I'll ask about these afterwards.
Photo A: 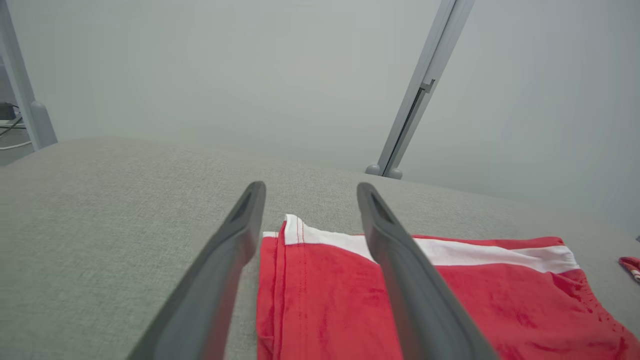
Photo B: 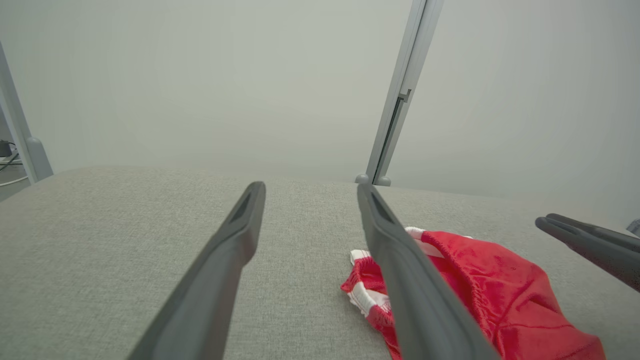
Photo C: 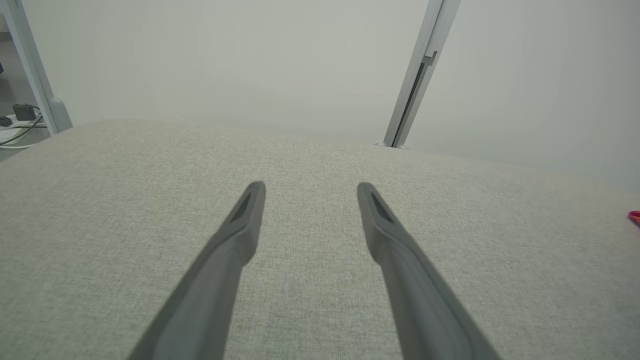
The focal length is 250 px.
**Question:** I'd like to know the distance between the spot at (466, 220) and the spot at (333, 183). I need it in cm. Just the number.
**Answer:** 15

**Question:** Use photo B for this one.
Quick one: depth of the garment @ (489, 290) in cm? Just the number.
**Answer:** 22

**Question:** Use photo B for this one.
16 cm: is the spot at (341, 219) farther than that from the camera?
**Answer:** yes

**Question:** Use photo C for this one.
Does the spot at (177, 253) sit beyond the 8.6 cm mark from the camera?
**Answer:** yes

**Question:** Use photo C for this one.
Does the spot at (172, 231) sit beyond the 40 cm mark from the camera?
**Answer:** no

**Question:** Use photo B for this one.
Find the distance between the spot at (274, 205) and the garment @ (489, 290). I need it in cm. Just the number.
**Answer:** 26

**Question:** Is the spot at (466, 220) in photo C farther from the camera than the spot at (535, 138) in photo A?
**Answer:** no

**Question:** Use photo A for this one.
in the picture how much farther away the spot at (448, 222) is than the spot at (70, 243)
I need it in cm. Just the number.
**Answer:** 13

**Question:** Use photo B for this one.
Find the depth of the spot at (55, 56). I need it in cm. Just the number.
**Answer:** 59

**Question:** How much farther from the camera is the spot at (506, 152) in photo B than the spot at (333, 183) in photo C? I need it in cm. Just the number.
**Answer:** 46

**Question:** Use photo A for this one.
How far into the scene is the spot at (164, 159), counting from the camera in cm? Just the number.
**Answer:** 35

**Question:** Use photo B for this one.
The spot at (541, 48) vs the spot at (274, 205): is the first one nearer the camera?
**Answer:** no

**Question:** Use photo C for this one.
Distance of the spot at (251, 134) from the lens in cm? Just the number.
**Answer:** 41

